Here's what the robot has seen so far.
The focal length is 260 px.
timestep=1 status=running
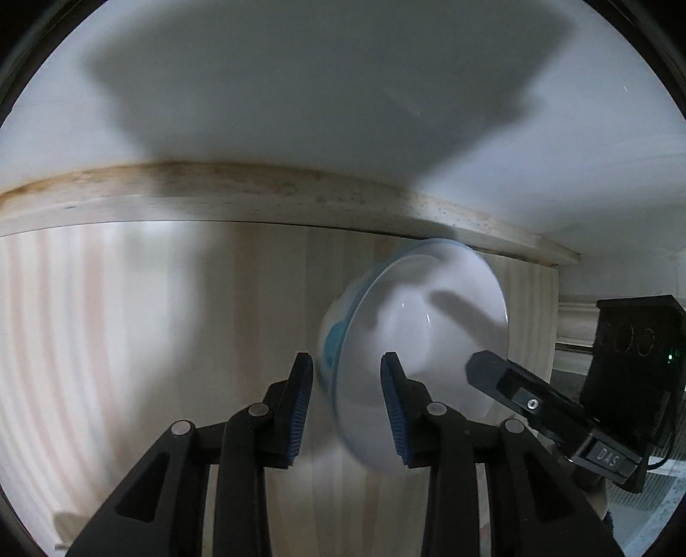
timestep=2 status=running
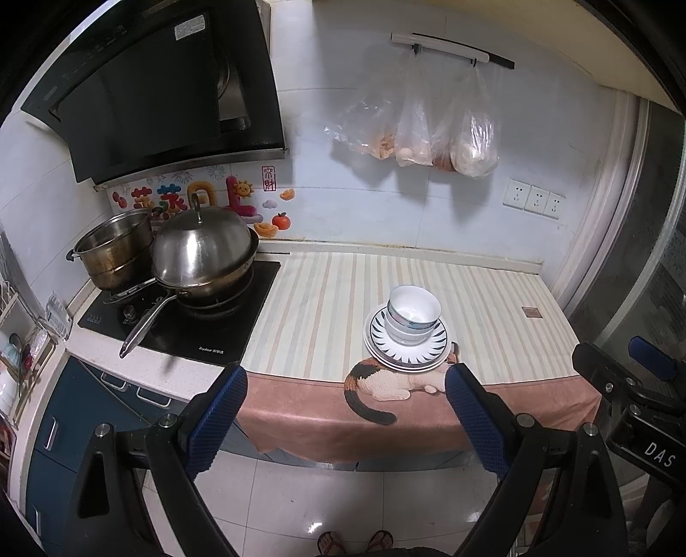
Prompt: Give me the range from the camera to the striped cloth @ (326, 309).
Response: 68.2cm.

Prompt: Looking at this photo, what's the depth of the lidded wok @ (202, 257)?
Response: 51.9cm.

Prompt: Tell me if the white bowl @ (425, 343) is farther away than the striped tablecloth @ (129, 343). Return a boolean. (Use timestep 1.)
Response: True

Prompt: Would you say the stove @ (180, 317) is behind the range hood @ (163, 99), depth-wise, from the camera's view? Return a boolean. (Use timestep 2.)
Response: True

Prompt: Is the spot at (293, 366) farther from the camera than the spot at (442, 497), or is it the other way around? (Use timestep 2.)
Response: The spot at (442, 497).

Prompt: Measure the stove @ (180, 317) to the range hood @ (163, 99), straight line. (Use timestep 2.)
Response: 55.8cm.

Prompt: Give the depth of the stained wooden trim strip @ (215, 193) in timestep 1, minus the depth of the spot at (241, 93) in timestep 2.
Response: -35.5cm.

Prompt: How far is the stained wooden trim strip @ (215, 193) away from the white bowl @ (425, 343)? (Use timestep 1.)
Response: 14.5cm.

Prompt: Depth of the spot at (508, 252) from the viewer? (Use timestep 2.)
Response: 81.4cm.

